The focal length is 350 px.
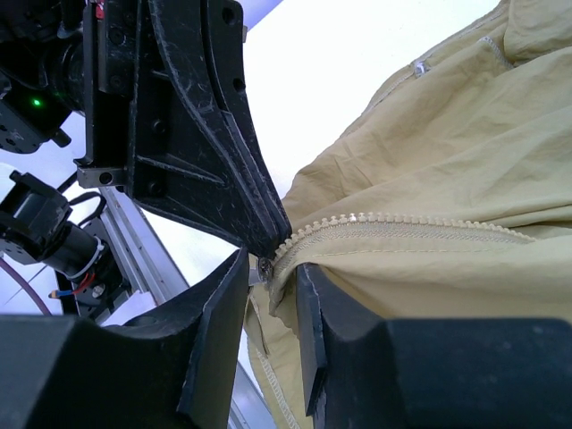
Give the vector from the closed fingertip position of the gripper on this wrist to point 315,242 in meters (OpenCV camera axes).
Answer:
(0.019, -0.007, 0.006)

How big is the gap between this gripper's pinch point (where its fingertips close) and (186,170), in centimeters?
5.6

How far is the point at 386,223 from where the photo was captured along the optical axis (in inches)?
6.42

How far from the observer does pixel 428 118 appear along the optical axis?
1.051 feet

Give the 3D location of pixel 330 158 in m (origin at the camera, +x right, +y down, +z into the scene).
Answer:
(0.042, -0.059, 0.335)

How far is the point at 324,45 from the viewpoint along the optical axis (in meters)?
0.563

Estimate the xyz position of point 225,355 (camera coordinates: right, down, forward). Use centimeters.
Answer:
(-1.7, 3.7, 9.6)

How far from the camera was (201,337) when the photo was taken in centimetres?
7.0

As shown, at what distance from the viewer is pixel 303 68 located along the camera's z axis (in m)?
0.550

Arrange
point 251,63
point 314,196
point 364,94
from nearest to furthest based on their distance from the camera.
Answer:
point 314,196 → point 364,94 → point 251,63

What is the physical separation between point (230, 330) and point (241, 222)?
58mm

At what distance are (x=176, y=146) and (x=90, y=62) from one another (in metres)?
0.050

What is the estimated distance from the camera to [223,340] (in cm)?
9.2

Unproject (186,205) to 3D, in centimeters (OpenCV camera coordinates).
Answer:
(-4.8, -0.7, 16.8)

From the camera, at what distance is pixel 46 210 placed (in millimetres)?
410

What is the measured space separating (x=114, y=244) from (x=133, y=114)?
1.266 feet

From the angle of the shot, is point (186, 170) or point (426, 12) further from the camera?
point (426, 12)

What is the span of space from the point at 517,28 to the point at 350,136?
0.571ft

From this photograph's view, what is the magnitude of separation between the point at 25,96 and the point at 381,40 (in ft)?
1.466

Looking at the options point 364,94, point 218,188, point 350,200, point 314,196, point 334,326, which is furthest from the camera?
point 364,94

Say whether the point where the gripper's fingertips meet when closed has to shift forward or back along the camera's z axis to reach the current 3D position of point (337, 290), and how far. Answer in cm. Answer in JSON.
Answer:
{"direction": "back", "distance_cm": 5.1}

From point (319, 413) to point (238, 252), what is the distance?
78 millimetres

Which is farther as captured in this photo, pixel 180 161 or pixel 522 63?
pixel 522 63

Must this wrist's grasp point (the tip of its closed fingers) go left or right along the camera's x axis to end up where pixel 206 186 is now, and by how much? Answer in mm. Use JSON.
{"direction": "left", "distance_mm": 29}

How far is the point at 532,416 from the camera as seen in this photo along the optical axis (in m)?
0.028

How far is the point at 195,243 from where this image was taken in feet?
1.371

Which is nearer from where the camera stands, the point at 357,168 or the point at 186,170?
the point at 186,170
